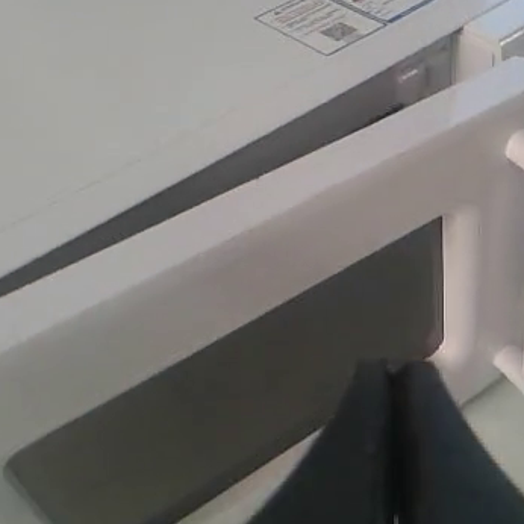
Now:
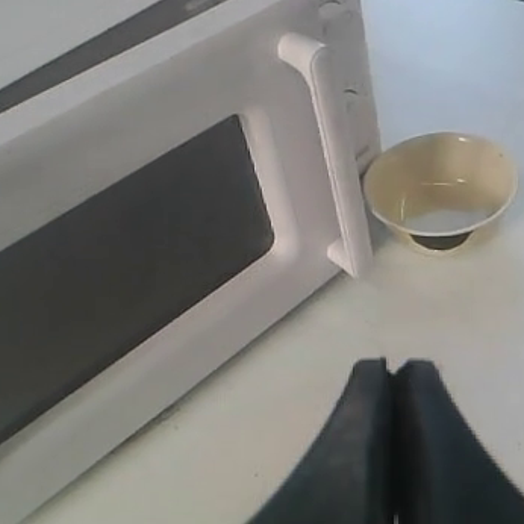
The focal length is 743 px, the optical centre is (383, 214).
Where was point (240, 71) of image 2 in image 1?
[465, 171]
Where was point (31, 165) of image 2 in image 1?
[238, 271]
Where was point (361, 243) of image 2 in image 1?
out of view
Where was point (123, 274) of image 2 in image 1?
[293, 378]
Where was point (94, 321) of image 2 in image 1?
[254, 427]
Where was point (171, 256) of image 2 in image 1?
[342, 357]
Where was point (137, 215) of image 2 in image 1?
[321, 317]
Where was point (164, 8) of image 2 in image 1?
[378, 81]
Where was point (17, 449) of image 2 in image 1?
out of view
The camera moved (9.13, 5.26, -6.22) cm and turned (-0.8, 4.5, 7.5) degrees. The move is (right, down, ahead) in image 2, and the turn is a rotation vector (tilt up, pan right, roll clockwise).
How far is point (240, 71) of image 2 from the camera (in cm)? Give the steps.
Match in image 1: (465, 171)
Lens distortion: small
Without the rotation = (465, 171) rotated by (0.8, -4.5, -7.5) degrees = (400, 154)
Shift in x = 400 − 240 = 160 px
Pixels from centre = 400 − 383 = 17 px
Depth = (focal length × move right − pixels from centre × move ahead) ÷ shift = (743 × 9.13 − 17 × (-6.22)) ÷ 160 = (6783.59 − (-105.74)) ÷ 160 = 6889.33 ÷ 160 = 43.1 cm
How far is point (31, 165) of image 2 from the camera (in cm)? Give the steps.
Match in image 1: (238, 271)
Lens distortion: small
Without the rotation = (238, 271) rotated by (0.8, -4.5, -7.5) degrees = (185, 284)
Shift in x = 185 − 31 = 154 px
Pixels from centre = 185 − 383 = -198 px
Depth = (focal length × move right − pixels from centre × move ahead) ÷ shift = (743 × 9.13 − (-198) × (-6.22)) ÷ 154 = (6783.59 − 1231.56) ÷ 154 = 5552.03 ÷ 154 = 36.1 cm
